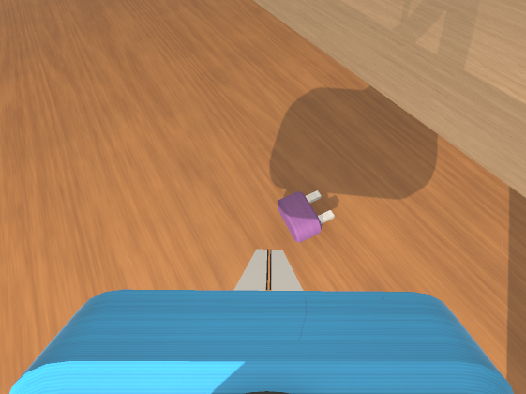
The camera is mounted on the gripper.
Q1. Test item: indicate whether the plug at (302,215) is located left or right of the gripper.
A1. Right.

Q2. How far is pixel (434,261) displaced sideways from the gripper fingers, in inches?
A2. Right: 5.1 inches.

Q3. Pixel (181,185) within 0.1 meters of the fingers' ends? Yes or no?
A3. No.

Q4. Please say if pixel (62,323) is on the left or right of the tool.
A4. Left.

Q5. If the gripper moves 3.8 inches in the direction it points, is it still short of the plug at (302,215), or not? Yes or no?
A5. No.

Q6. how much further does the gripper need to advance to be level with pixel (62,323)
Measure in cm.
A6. 3.6 centimeters.

